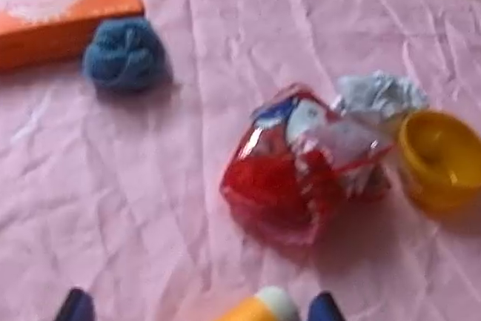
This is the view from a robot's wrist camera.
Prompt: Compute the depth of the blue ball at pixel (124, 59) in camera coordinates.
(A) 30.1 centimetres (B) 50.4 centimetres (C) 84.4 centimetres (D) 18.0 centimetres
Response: D

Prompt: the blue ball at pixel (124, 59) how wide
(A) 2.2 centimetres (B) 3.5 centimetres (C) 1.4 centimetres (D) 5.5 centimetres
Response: B

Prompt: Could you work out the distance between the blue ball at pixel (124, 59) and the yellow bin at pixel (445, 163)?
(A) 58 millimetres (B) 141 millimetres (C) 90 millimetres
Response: B

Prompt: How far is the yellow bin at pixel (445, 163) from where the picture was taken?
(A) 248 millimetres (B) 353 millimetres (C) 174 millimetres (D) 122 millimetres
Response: C

